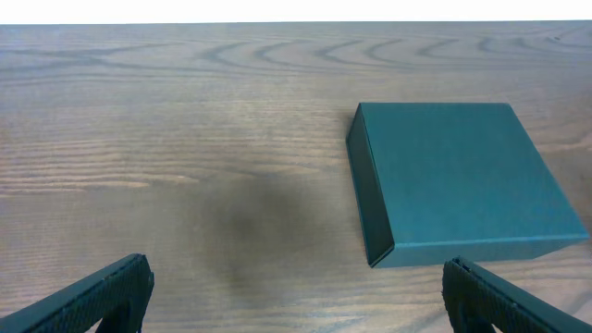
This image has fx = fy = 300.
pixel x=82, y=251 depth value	0.325 meters
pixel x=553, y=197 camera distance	0.311 meters
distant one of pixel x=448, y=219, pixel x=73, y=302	Pixel x=448, y=219
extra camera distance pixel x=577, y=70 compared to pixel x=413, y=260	0.250 meters
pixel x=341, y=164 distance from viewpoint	0.412 meters
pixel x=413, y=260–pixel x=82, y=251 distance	0.358 meters
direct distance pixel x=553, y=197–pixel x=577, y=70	0.425 meters
